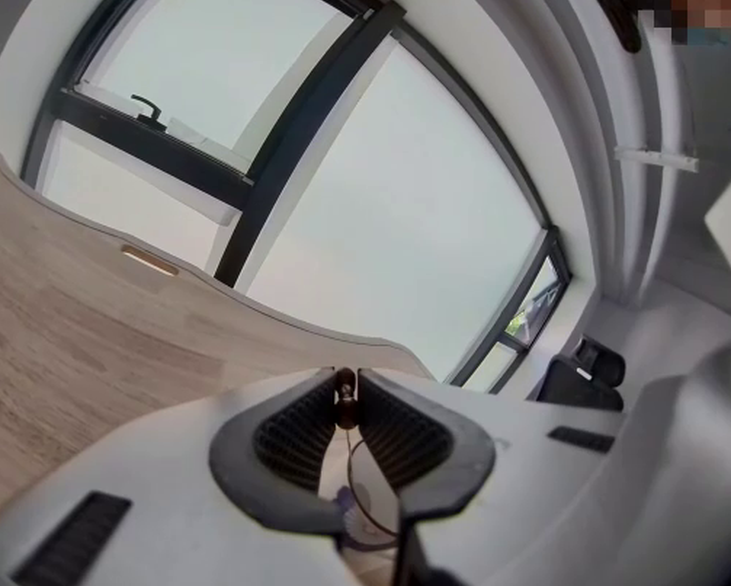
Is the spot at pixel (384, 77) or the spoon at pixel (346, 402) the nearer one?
The spoon at pixel (346, 402)
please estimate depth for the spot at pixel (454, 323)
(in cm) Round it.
135 cm
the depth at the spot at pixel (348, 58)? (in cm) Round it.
45 cm
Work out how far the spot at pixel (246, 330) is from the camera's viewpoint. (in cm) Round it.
32 cm
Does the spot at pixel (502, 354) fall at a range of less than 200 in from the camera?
Yes
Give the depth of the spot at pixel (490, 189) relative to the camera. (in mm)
1024 mm
